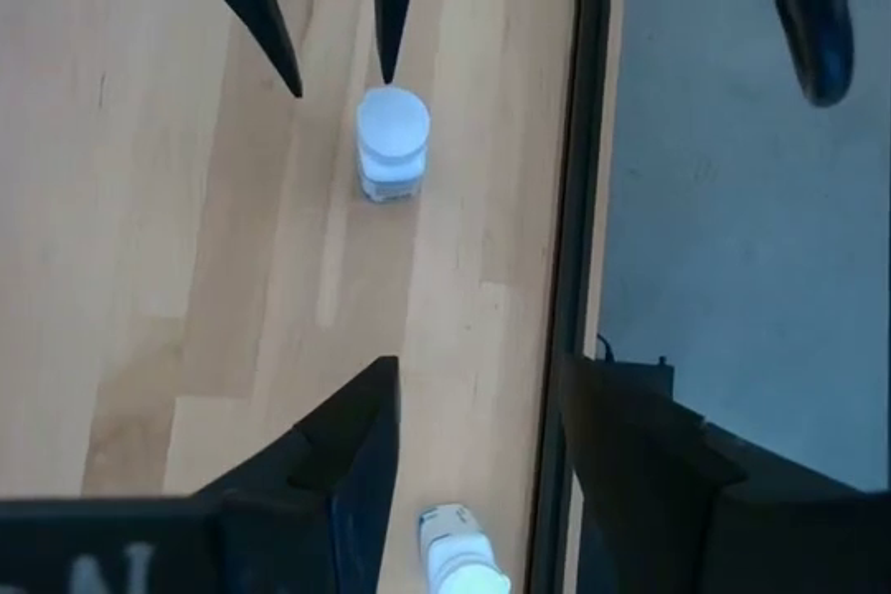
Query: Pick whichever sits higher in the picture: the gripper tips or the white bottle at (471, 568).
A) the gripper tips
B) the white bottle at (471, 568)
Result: A
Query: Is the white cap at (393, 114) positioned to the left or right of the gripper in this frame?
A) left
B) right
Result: A
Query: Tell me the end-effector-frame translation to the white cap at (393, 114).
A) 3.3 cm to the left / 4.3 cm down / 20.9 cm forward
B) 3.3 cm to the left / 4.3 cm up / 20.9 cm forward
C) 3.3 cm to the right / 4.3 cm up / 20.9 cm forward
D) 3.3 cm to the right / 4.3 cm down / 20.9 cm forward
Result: B
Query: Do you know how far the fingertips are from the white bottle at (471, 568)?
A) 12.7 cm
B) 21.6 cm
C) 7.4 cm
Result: B
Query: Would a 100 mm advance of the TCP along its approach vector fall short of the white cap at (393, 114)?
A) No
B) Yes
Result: B
